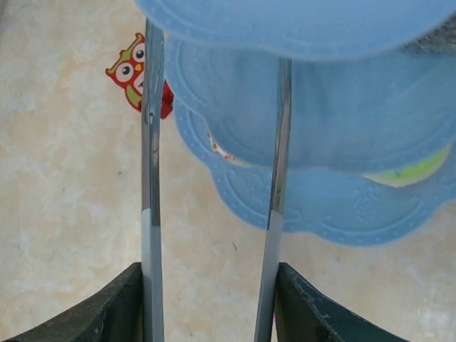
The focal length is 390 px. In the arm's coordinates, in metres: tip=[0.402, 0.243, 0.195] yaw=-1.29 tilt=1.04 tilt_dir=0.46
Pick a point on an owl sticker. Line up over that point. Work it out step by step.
Owl sticker: pixel (126, 71)
Where the gripper would land: (277, 271)
Gap right in the image ≈ -0.128 m
Gap up in the image ≈ 0.176 m
Image right, in the arm's axes = (cos(yaw), sin(yaw)) = (cos(-1.29), sin(-1.29)) = (0.277, -0.961)
Image up, in the arm's axes = (-sin(yaw), cos(yaw)) = (0.961, 0.277)
Move = gap right × image right + gap up × image up = -0.128 × (0.277, -0.961) + 0.176 × (0.961, 0.277) = (0.134, 0.172) m
New position = tip + move = (0.402, 0.243) + (0.134, 0.172) = (0.536, 0.415) m
Length of the move = √(0.134² + 0.172²) = 0.218 m
Lined up before the move (within 0.02 m)? 0.218 ≥ 0.02, so no
